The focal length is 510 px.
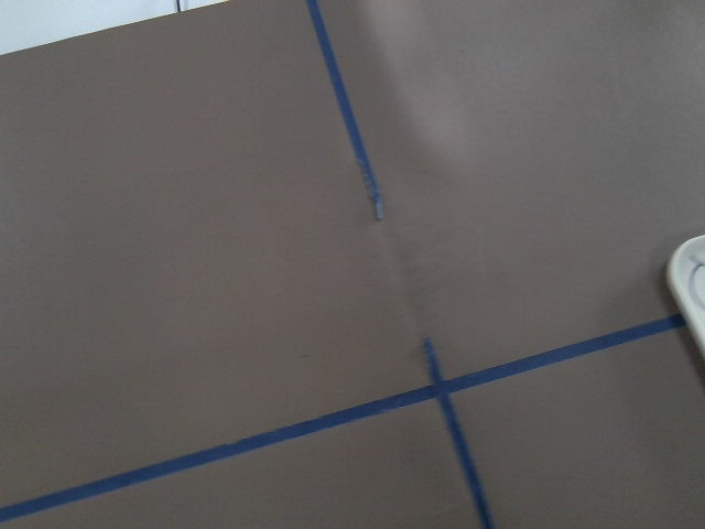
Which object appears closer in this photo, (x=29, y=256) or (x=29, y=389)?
(x=29, y=389)

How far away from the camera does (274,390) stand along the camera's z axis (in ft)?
1.298

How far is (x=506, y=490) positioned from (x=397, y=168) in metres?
0.269

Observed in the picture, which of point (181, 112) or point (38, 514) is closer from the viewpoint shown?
point (38, 514)

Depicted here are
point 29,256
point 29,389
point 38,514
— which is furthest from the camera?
point 29,256

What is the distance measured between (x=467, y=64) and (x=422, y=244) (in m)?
0.179

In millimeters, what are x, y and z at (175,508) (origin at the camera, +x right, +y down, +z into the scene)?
(-130, 177, 376)

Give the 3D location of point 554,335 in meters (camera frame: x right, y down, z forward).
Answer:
(0.158, 0.053, 0.402)

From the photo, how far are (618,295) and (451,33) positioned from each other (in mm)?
278

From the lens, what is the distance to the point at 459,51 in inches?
18.63

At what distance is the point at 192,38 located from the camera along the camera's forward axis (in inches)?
19.02

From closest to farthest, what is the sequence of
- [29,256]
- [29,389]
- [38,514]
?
[38,514], [29,389], [29,256]

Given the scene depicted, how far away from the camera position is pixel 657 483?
1.219ft

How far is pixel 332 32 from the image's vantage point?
0.481 m

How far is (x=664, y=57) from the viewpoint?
0.467 meters

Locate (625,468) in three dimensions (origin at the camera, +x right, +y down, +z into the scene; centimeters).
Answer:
(20.0, 14.8, 37.5)

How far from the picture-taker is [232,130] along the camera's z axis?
0.456m

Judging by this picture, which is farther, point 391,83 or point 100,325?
point 391,83

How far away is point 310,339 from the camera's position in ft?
1.328

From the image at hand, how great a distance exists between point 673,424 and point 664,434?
1.0 cm

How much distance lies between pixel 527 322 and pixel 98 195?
1.228 feet

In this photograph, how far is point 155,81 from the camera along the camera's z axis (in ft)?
1.547

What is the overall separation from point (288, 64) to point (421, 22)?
132mm
